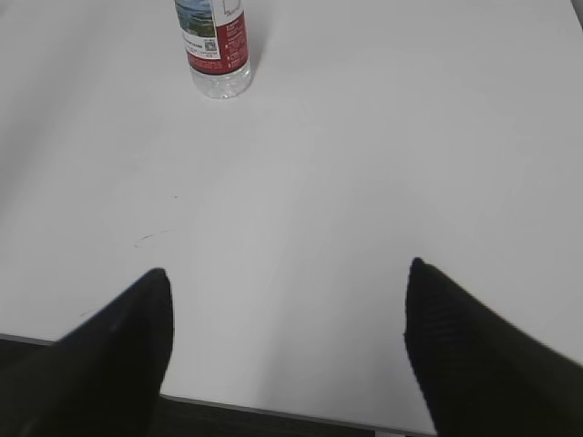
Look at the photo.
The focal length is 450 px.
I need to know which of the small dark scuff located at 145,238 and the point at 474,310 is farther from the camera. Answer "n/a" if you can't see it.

The small dark scuff located at 145,238 is more distant.

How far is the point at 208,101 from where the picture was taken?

About 484 millimeters from the camera.

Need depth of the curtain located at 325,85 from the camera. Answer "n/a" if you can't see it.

n/a

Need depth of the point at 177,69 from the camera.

Around 515 millimeters.

